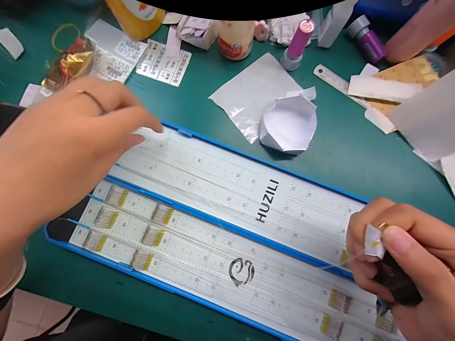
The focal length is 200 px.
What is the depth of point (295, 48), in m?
0.229
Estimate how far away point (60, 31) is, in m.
0.266
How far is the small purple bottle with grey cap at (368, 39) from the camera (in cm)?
25.7
